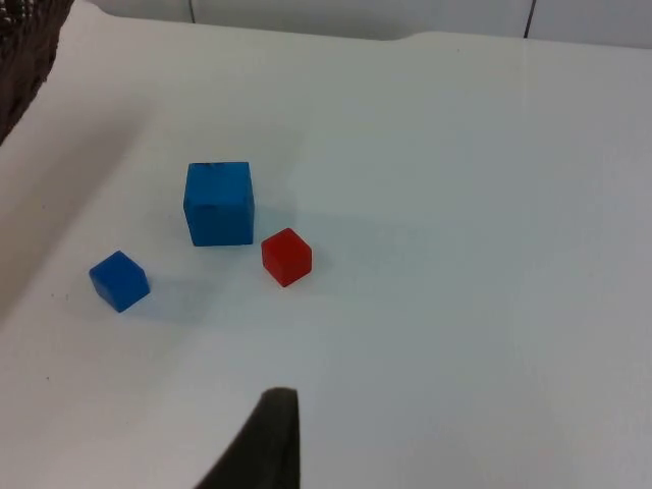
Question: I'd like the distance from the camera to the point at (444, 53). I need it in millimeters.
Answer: It's roughly 695 millimeters from the lens.

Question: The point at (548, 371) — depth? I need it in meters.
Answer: It's 0.433 meters away.

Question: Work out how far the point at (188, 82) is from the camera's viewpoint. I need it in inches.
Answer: It's roughly 26.5 inches from the lens.

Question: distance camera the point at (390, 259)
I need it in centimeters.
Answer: Maybe 50.4 centimeters.

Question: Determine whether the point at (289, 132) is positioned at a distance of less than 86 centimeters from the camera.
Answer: yes

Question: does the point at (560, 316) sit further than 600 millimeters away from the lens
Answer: no

